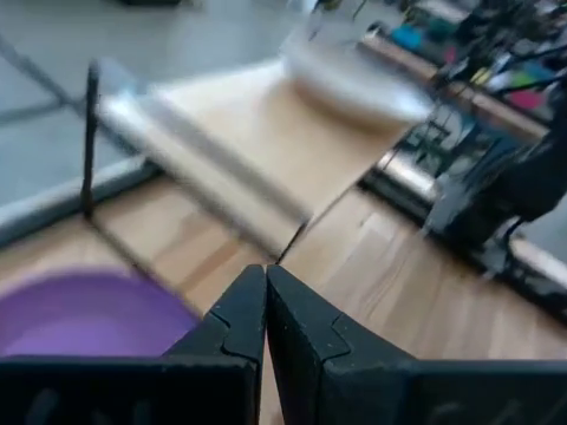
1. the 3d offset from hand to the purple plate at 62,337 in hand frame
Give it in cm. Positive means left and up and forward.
[15.1, -14.4, 16.2]
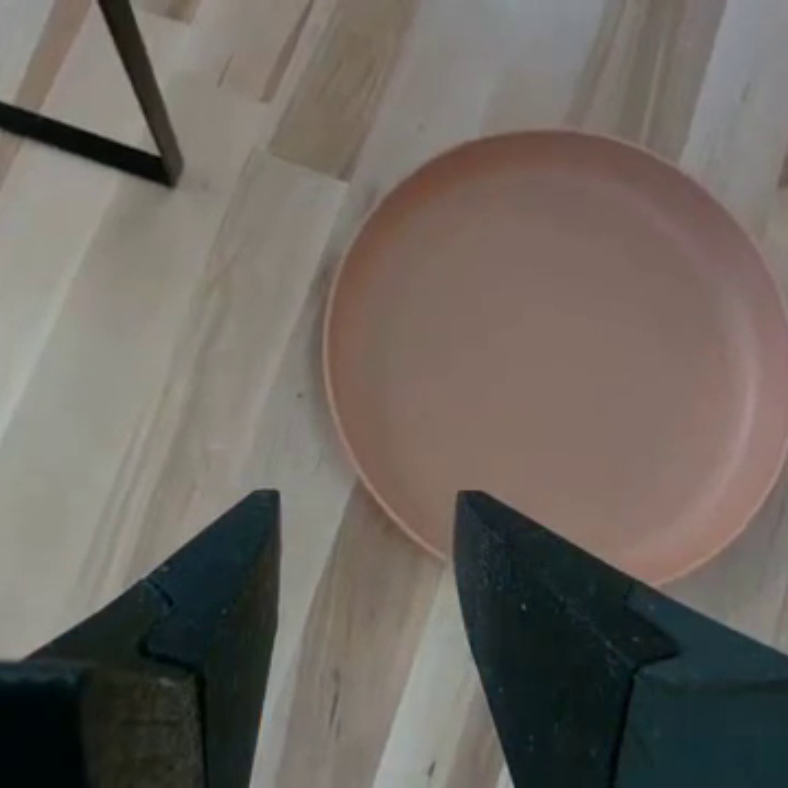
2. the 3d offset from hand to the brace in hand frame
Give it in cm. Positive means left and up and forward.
[6.5, 6.9, 15.0]
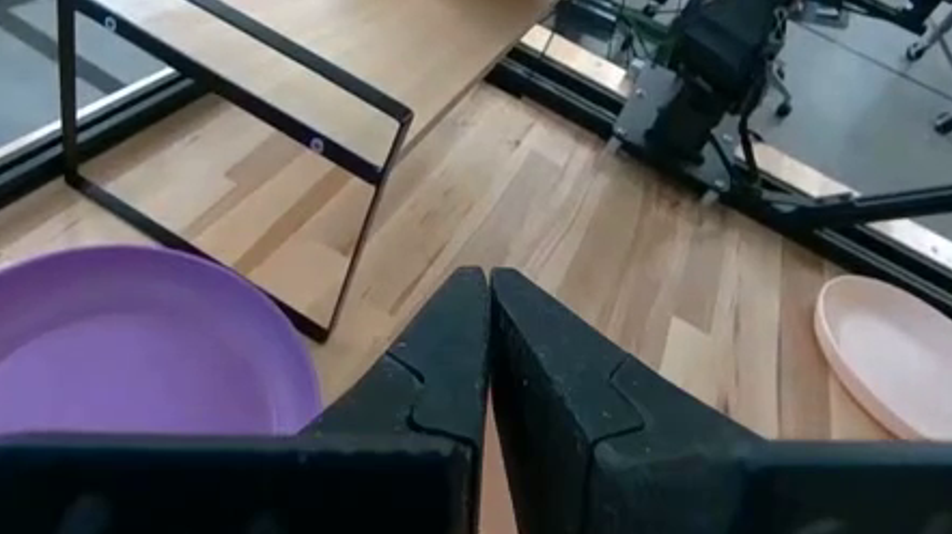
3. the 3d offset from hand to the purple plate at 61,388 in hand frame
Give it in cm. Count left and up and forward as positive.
[19.6, -16.2, 19.3]
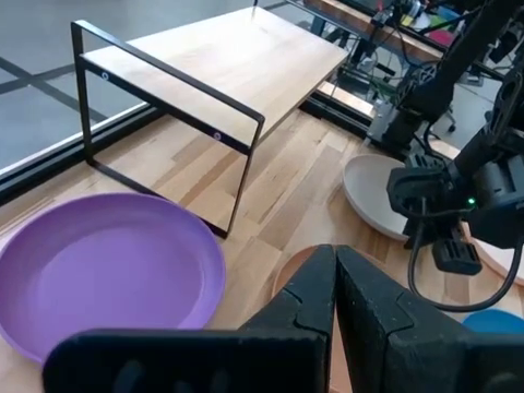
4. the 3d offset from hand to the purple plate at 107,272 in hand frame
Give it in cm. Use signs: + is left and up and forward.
[20.9, -13.3, 20.8]
